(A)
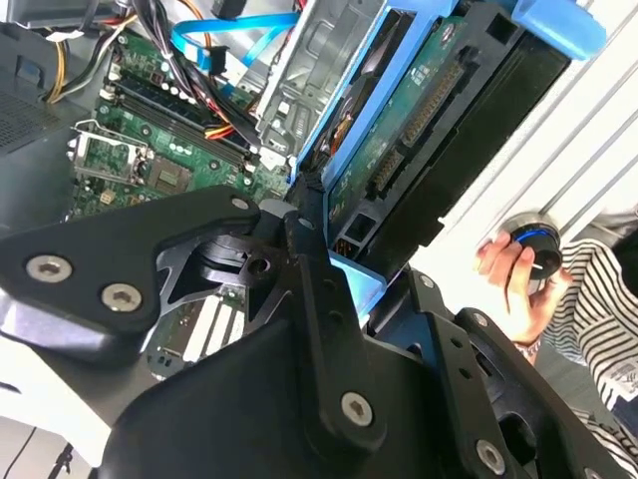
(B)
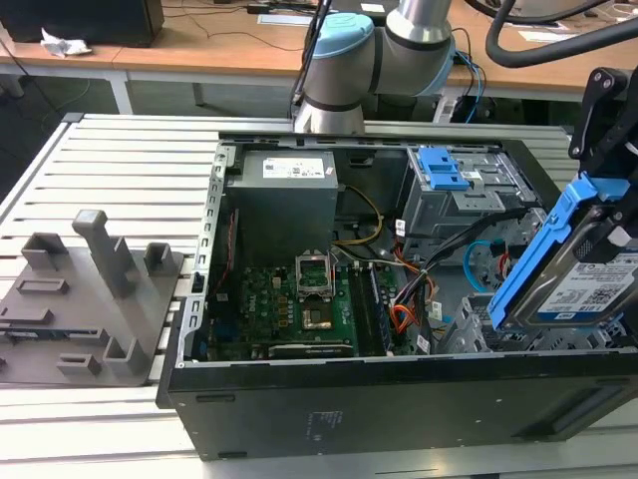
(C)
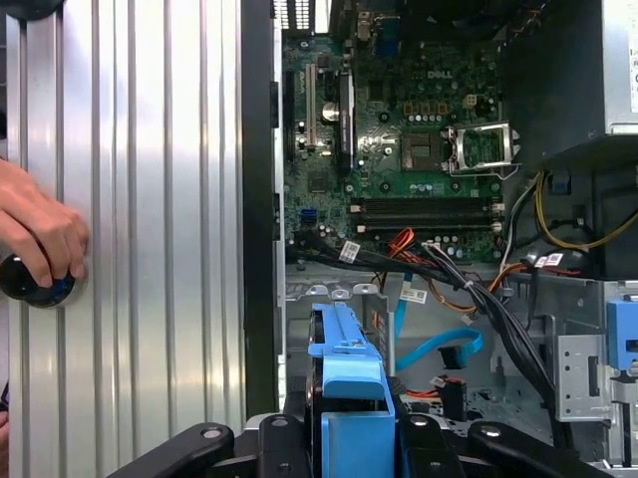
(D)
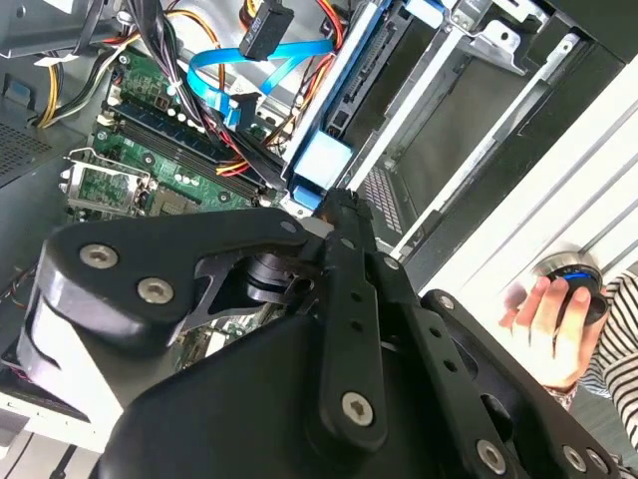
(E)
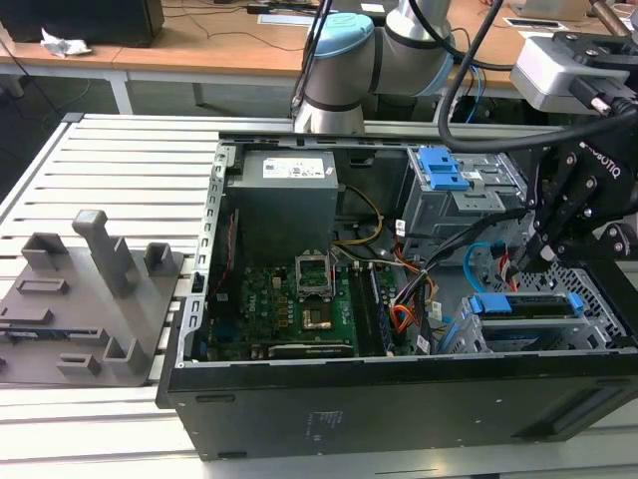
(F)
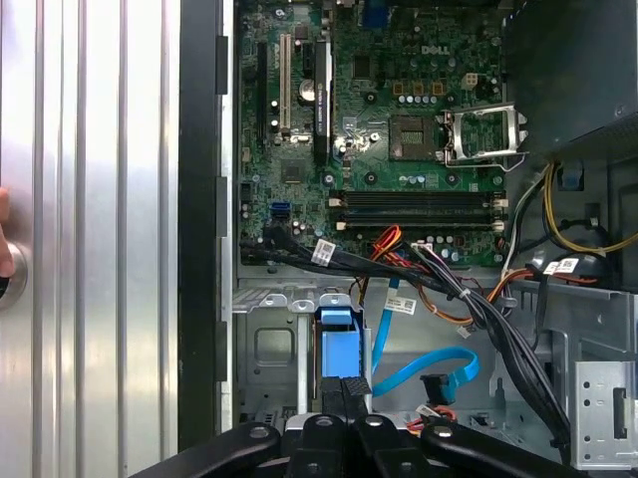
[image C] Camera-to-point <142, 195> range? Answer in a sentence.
In camera coordinates, point <142, 195> has a depth of 431 millimeters.
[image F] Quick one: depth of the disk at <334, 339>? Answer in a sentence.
In camera coordinates, the disk at <334, 339> has a depth of 220 millimeters.
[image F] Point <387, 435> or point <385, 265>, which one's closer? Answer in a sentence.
Between point <385, 265> and point <387, 435>, the one that comes first in depth is point <387, 435>.
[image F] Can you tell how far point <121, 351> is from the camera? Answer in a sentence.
By my estimate, point <121, 351> is 373 millimeters from the camera.
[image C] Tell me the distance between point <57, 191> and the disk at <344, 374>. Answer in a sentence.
A string stretched from point <57, 191> to the disk at <344, 374> would measure 440 millimeters.
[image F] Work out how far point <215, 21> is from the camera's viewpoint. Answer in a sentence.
Along the camera's viewing axis, point <215, 21> is 204 millimeters out.
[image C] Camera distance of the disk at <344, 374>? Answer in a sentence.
From the lens, the disk at <344, 374> is about 115 millimeters away.
